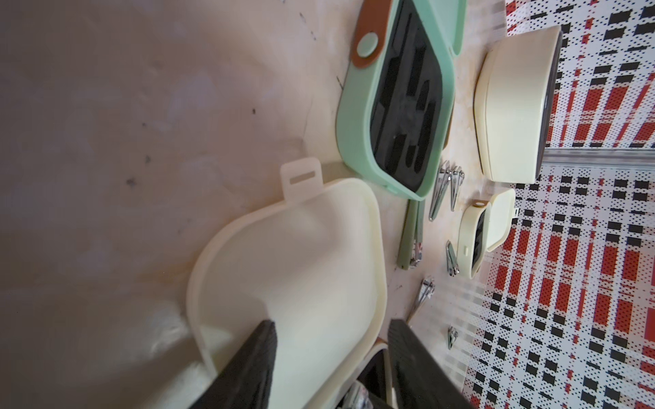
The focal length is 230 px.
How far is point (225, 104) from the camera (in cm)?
8.1
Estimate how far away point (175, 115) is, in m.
0.071
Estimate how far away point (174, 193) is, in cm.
7.3
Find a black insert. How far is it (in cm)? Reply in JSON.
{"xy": [410, 92], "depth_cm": 15.4}
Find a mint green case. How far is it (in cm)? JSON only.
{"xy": [358, 121], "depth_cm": 11.2}
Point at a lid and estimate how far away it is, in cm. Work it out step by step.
Position in the image: (501, 202)
Opposite edges: (495, 248), (503, 191)
Size in pixels = sqrt((503 - 495)**2 + (248 - 191)**2) = 58 px
Real size ~ 11.0 cm
Distance from the camera = focal length * real size / size in pixels = 230 * 11.0 / 58 = 43.6 cm
